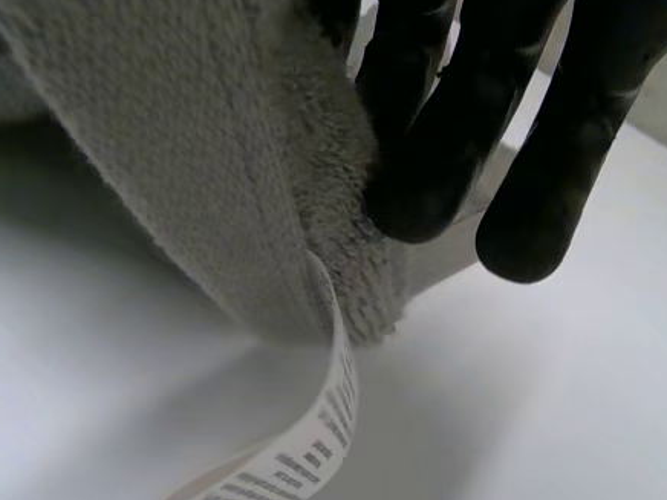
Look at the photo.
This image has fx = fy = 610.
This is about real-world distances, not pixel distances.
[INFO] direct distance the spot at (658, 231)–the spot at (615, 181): 2.5 inches
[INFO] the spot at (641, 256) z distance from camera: 15.3 inches
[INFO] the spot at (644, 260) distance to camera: 15.1 inches
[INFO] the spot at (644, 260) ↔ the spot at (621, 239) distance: 0.8 inches
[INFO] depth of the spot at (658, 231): 16.8 inches
